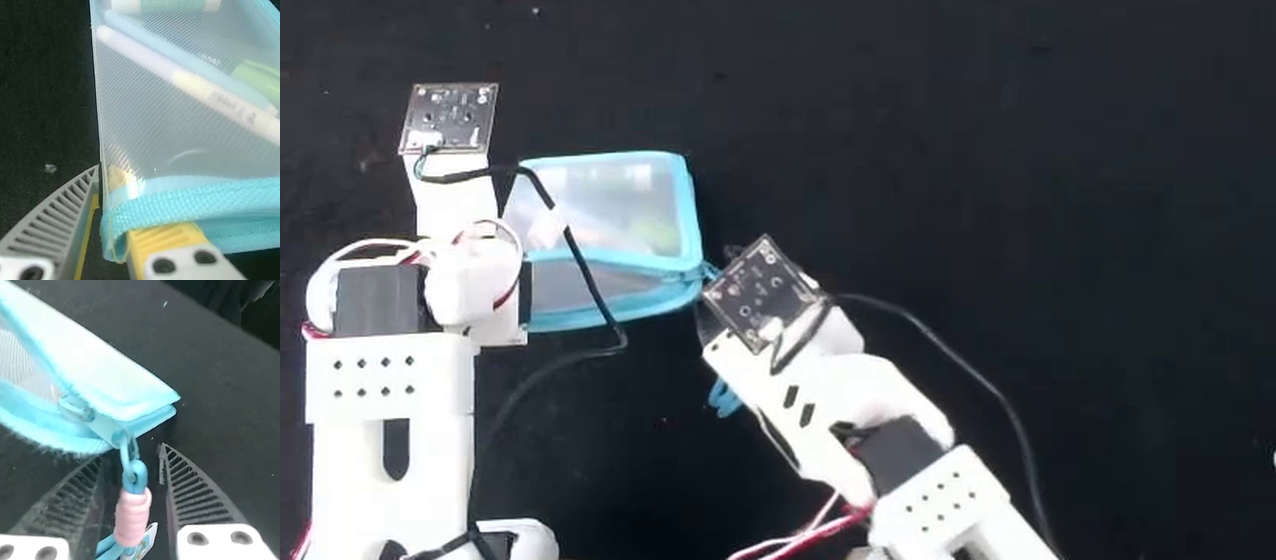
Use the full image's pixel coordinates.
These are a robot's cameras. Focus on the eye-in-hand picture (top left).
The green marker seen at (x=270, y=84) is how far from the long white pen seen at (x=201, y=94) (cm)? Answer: 5 cm.
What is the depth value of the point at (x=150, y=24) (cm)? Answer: 22 cm.
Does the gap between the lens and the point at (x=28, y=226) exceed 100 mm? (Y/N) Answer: N.
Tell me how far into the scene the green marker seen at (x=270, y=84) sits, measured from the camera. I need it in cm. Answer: 19 cm.
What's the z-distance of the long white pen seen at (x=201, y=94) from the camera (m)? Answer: 0.18 m.
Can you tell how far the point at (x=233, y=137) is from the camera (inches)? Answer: 6 in.
